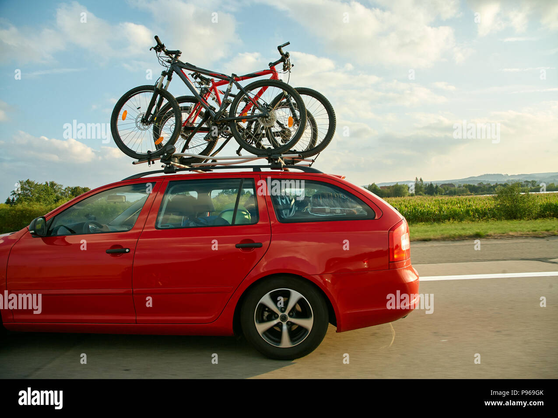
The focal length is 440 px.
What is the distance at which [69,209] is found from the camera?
434cm

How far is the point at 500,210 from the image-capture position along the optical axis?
24.9m

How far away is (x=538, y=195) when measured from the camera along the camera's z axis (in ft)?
91.0

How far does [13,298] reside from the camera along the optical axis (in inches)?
161

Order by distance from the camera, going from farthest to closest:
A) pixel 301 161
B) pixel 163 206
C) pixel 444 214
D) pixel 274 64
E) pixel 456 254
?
1. pixel 444 214
2. pixel 456 254
3. pixel 274 64
4. pixel 301 161
5. pixel 163 206

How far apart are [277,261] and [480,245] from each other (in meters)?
9.00

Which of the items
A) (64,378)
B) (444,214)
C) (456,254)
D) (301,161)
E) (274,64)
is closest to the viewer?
(64,378)

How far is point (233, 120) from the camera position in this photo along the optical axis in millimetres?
5585

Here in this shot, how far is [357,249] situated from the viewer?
12.7 ft

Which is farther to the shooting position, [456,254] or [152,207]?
[456,254]

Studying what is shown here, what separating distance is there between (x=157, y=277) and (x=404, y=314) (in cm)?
222

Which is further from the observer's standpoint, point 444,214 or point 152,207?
point 444,214

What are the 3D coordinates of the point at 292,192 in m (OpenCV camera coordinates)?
(0.13, -0.15, 4.18)

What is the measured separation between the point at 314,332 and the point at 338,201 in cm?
120

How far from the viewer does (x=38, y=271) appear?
13.4 feet

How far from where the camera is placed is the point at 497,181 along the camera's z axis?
26551mm

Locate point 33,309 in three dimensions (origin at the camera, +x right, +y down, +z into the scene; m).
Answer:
(-2.25, 0.92, 4.08)

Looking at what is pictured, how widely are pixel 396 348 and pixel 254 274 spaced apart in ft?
5.09

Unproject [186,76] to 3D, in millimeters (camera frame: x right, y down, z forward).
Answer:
(-1266, -1808, 6068)

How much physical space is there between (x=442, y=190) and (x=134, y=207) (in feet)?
169

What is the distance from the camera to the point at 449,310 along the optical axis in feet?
17.9

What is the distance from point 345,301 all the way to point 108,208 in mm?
2422

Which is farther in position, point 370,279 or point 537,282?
point 537,282
